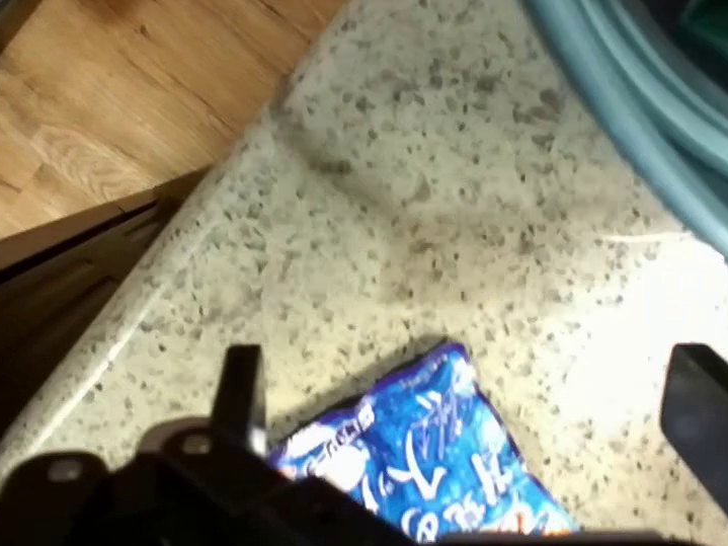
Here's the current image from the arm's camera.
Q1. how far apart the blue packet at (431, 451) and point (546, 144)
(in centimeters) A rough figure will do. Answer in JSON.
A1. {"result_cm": 10}

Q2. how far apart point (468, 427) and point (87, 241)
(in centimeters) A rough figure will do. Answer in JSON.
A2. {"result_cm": 46}

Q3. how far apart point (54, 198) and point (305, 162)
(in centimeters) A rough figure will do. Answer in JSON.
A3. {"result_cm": 92}

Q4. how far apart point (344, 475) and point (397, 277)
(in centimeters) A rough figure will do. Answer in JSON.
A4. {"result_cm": 7}

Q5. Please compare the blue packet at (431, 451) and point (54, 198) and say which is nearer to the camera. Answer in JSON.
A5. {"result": "blue packet at (431, 451)"}

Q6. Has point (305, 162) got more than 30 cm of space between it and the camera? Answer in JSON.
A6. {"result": false}

